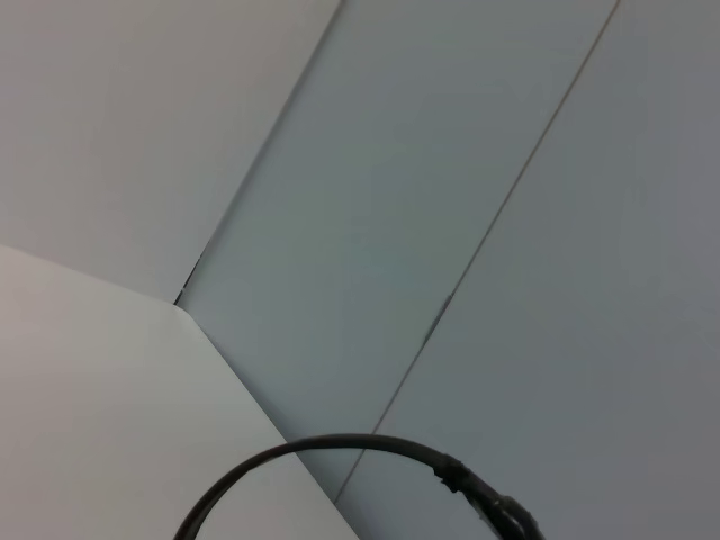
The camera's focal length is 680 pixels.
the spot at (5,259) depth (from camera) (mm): 689
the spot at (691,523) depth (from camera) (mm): 379
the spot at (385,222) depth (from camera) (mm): 647
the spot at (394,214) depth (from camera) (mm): 641
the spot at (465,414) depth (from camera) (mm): 517
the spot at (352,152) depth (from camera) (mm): 710
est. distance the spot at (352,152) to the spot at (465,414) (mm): 316
